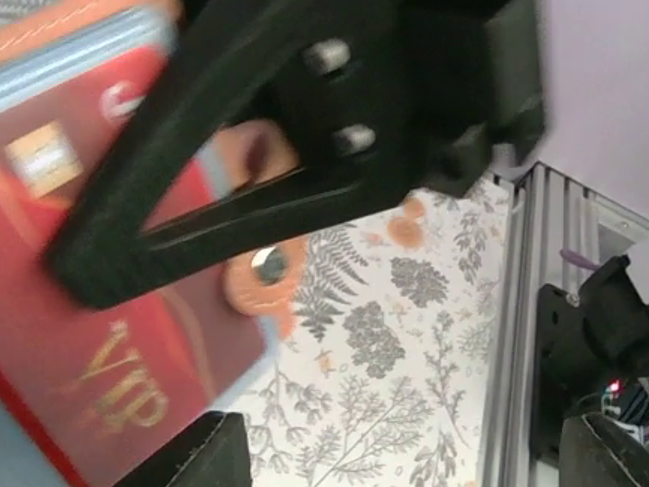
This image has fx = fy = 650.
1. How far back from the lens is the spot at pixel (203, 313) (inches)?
The depth is 6.0 in.
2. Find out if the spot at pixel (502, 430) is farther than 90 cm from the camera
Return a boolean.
False
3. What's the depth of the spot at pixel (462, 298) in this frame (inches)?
Roughly 24.7 in.
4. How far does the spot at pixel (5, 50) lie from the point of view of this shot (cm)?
Depth: 10.9 cm.
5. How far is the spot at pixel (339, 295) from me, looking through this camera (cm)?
It's roughly 57.4 cm from the lens.
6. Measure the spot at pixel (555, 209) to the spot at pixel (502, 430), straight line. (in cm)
Around 33.0 cm, point to point.
